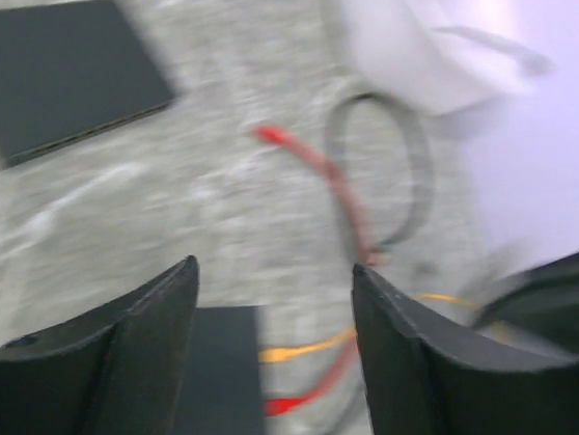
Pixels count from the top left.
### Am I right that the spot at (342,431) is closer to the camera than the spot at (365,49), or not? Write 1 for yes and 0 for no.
1

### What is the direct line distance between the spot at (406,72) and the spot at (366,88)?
7.2cm

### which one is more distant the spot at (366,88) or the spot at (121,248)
the spot at (366,88)

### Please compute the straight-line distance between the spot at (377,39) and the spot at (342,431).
48.6cm

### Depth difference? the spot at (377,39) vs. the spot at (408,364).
47.6cm

